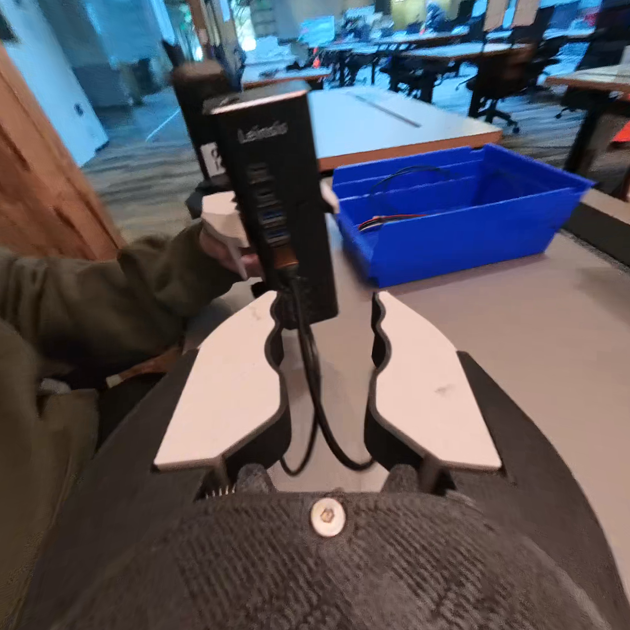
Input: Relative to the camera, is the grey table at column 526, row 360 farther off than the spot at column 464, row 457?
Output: yes
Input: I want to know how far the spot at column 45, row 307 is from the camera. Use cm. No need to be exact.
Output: Depth: 30cm.
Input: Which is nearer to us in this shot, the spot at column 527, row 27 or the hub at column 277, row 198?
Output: The hub at column 277, row 198 is closer to the camera.
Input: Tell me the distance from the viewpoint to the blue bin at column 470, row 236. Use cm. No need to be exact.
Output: The depth is 36cm.
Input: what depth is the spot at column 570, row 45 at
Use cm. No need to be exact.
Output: 402cm or so.
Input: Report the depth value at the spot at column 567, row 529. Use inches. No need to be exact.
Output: Close to 2in.
